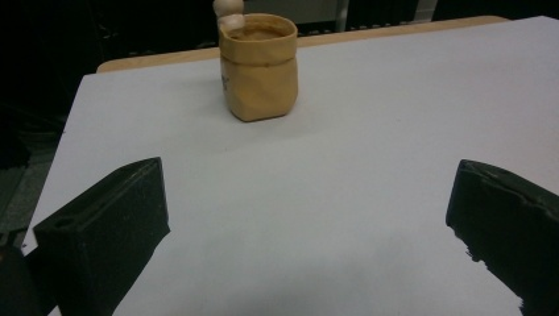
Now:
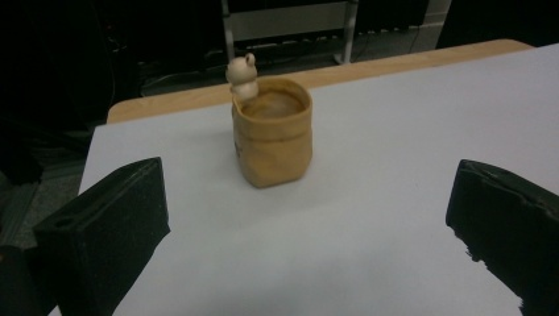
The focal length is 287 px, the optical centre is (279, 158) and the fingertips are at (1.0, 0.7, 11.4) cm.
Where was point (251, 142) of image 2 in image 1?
[236, 67]
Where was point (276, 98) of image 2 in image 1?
[263, 37]
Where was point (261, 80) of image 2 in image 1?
[248, 17]
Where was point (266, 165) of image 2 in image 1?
[253, 93]
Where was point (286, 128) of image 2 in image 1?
[271, 50]
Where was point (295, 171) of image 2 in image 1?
[282, 105]
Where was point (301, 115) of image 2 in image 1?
[285, 38]
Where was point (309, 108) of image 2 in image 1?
[293, 34]
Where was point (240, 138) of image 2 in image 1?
[226, 67]
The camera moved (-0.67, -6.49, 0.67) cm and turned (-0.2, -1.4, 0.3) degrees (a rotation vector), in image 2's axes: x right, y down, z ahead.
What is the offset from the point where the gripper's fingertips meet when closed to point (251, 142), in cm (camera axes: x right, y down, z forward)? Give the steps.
In image 1: (236, 67)
Lens distortion: small
Without the rotation = (236, 67) rotated by (0.2, 1.4, -0.3) degrees = (243, 66)
Parallax in y = 66 − 142 = -76 px
Pixels from centre = 66 − 158 = -92 px
Depth = (focal length × move down − pixels from centre × move ahead) / parallax = (287 × (-6.49) − (-92) × 0.67) / (-76) = (-1862.63 − (-61.64)) / (-76) = -1800.99 / (-76) = 23.7 cm
Right of the camera = (x − centre x) × depth / focal length = (251 − 279) × 23.7 / 287 = -2.3 cm
Down from the camera = (y − centre y) × depth / focal length = (142 − 158) × 23.7 / 287 = -1.3 cm
From the fingertips = (right, down, depth) − fingertips = (-2.3, -1.3, 23.7) − (1.0, 0.7, 11.4) = (-3.3, -2.0, 12.3) cm
Is that point where the fingertips would close? no
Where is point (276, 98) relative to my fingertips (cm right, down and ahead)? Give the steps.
In image 1: (263, 37)
Lens distortion: small
Without the rotation = (263, 37) rotated by (0.2, 1.4, -0.3) degrees = (269, 36)
Parallax in y = 36 − 98 = -62 px
Pixels from centre = 36 − 158 = -122 px
Depth = (focal length × move down − pixels from centre × move ahead) / parallax = (287 × (-6.49) − (-122) × 0.67) / (-62) = (-1862.63 − (-81.74)) / (-62) = -1780.89 / (-62) = 28.7 cm
Right of the camera = (x − centre x) × depth / focal length = (276 − 279) × 28.7 / 287 = -0.3 cm
Down from the camera = (y − centre y) × depth / focal length = (98 − 158) × 28.7 / 287 = -6.0 cm
From the fingertips = (right, down, depth) − fingertips = (-0.3, -6.0, 28.7) − (1.0, 0.7, 11.4) = (-1.3, -6.7, 17.3) cm
Is that point where the fingertips would close? no
